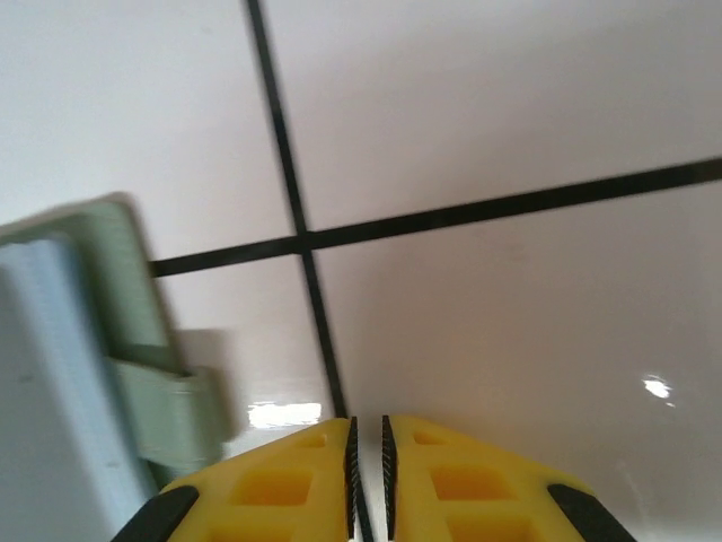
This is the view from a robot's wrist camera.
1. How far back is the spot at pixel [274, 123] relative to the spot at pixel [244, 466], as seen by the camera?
2.0 cm behind.
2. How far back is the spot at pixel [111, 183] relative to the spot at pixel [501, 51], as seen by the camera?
2.4 cm behind.
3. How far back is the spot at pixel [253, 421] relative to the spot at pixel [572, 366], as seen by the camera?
2.0 cm behind.
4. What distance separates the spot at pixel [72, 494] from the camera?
About 11.3 cm.
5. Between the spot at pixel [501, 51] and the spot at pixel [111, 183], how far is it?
That's roughly 8.8 cm.
